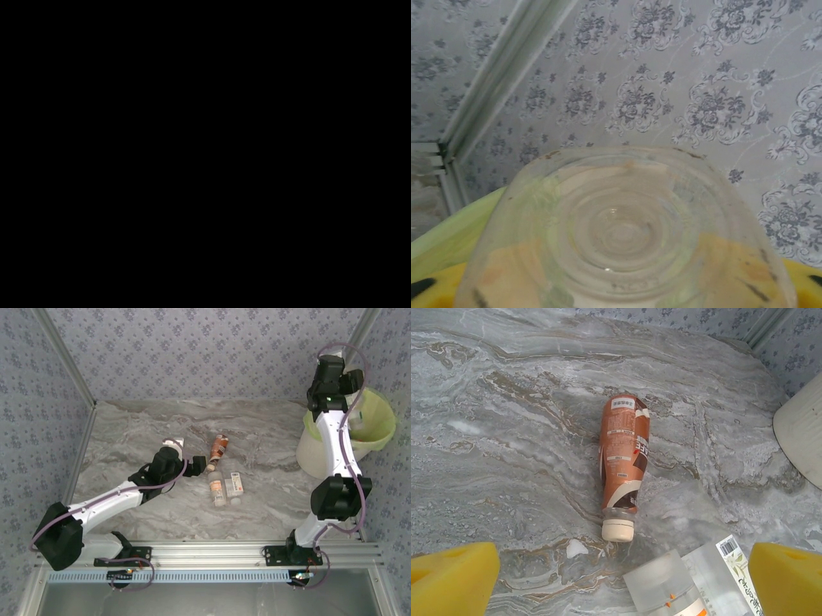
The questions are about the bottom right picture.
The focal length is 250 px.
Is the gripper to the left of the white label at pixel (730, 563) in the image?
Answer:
Yes.
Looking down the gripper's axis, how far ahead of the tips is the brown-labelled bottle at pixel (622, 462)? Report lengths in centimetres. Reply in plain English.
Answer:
The gripper's remaining advance to be level with the brown-labelled bottle at pixel (622, 462) is 17.0 cm.
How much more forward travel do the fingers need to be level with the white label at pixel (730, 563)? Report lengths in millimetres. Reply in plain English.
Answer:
Depth-wise, along the approach, the white label at pixel (730, 563) lies in front of the fingers by 110 mm.
